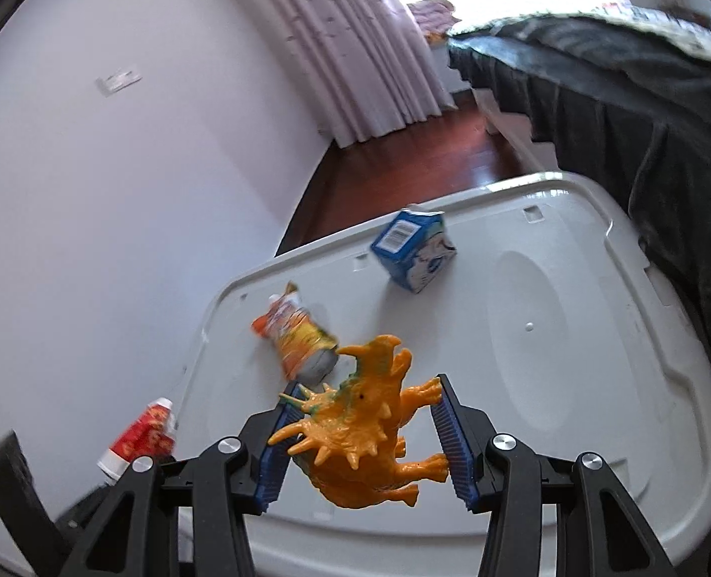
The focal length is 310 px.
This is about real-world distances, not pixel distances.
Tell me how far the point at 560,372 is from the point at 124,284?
829 millimetres

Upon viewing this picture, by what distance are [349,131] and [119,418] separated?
199.8cm

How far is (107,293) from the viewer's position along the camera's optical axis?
0.55 meters

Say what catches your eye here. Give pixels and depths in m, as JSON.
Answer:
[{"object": "orange toy dinosaur", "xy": [365, 434], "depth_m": 0.088}]

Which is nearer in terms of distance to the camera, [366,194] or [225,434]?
[225,434]

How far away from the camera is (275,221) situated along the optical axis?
4.054 ft

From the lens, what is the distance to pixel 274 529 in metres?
0.21

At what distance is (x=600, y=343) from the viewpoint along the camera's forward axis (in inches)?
7.49

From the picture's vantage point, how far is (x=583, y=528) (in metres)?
0.04

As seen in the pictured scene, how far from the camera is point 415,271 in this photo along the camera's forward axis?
320mm

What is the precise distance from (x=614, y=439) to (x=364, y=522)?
0.662 feet

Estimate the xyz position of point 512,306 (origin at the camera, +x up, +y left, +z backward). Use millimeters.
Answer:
(-15, -146, -260)

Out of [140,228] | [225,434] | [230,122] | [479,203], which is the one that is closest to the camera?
[225,434]

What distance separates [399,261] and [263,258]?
2.952ft

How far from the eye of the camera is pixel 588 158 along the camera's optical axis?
0.30m

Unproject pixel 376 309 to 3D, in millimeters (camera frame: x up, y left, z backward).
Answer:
(-24, -24, -345)

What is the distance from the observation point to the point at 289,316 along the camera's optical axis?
1.172 feet

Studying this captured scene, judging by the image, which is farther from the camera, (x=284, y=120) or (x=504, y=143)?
(x=284, y=120)
